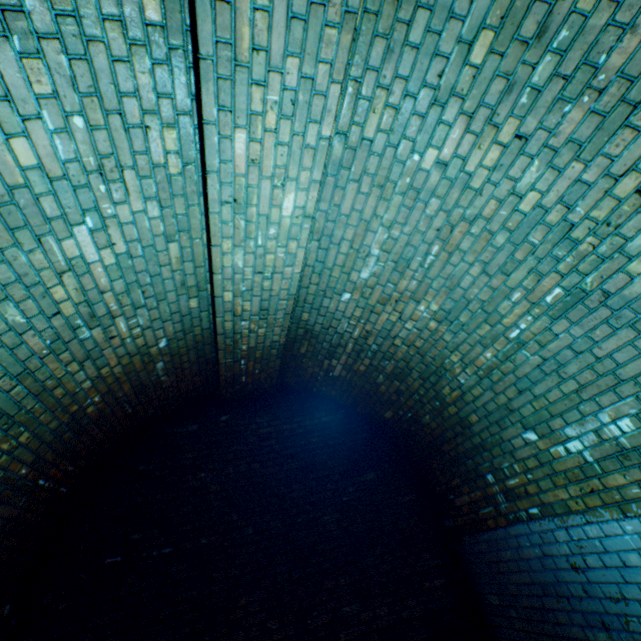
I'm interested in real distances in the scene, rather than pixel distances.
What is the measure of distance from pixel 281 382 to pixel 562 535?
3.63 meters

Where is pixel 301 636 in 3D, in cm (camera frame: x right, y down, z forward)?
(-20, 341, 346)

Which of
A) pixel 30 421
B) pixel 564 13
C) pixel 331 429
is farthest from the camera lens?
pixel 331 429

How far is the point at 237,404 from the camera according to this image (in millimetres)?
4895

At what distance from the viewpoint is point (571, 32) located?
5.41ft

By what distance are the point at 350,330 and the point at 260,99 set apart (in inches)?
99.0

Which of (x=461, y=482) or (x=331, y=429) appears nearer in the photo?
(x=461, y=482)

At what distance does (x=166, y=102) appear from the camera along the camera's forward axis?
1851 mm

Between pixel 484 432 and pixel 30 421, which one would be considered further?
pixel 484 432

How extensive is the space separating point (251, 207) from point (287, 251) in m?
0.54

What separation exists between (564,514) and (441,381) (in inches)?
57.7

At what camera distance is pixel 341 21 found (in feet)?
5.52

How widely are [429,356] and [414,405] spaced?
90cm

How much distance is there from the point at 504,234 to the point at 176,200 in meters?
2.42

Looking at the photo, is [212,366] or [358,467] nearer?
[212,366]

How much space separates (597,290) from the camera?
7.07 feet

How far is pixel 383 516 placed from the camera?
4.20 meters

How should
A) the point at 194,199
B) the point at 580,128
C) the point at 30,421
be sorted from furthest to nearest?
the point at 30,421
the point at 194,199
the point at 580,128

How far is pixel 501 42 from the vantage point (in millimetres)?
1764

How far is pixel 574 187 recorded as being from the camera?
200 centimetres

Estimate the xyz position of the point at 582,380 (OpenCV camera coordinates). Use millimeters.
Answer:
(1952, 444, 2389)

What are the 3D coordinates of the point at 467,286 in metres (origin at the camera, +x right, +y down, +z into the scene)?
(1.28, -0.29, 2.79)

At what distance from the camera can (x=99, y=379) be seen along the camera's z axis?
120 inches
